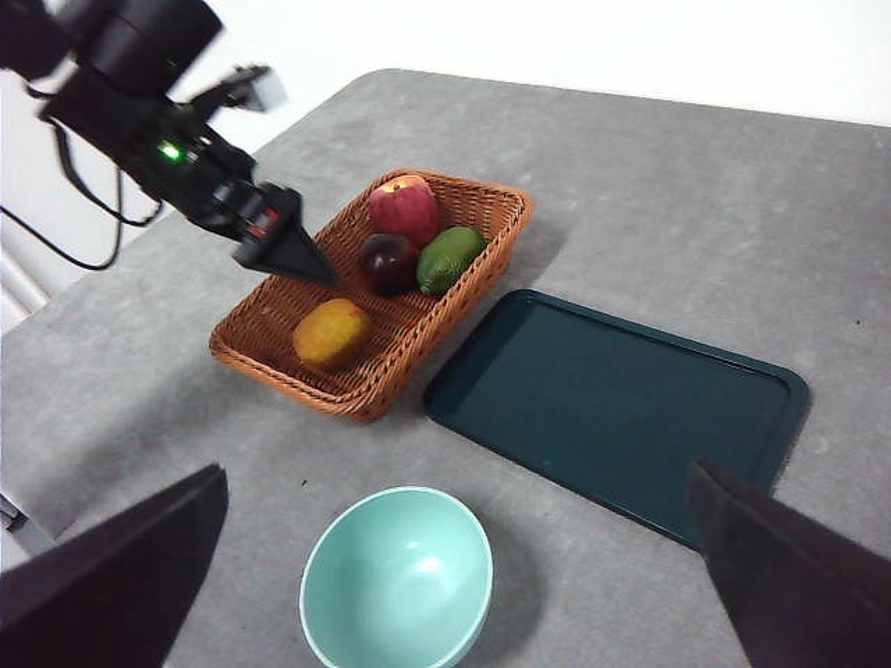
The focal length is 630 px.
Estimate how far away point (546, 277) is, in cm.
61.1
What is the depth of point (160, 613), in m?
0.100
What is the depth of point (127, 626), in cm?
9.2
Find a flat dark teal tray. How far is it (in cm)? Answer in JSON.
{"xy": [617, 408], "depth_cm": 48.8}
